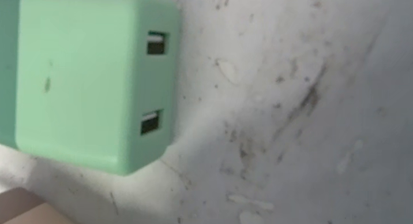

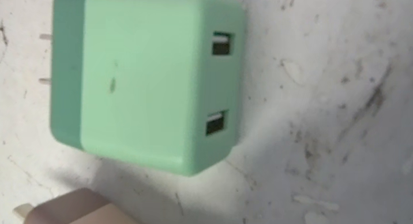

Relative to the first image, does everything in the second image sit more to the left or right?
right
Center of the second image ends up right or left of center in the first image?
left
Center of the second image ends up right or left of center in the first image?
left
